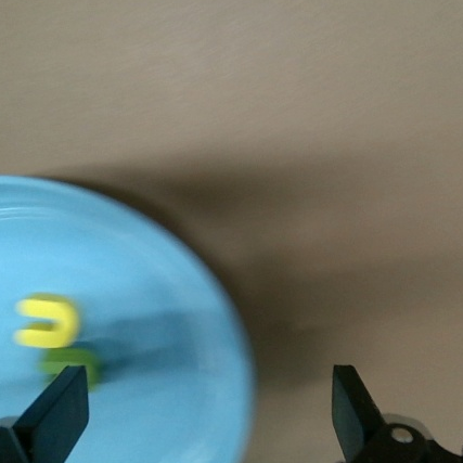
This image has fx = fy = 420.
Question: Along the gripper's pointing direction, would the blue plate seen at x=213, y=321 lie beyond a 10 millimetres advance?
Answer: Yes.

